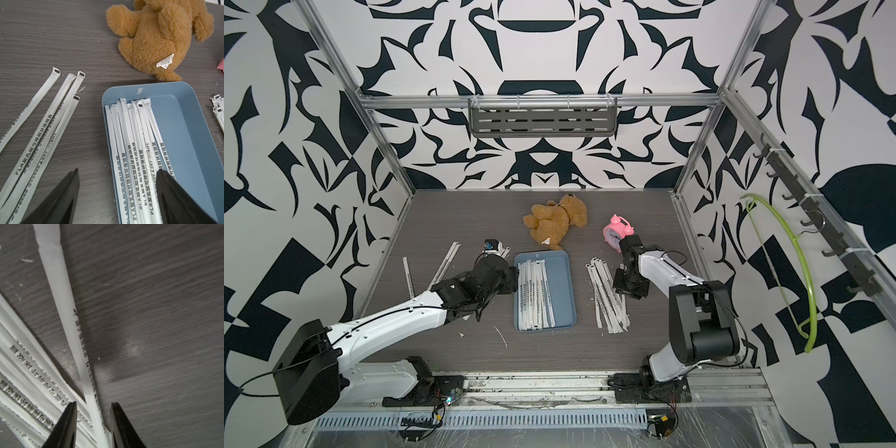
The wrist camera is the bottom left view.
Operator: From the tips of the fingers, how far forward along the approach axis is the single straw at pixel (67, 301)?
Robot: about 2 cm
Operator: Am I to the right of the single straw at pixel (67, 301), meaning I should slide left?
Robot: yes
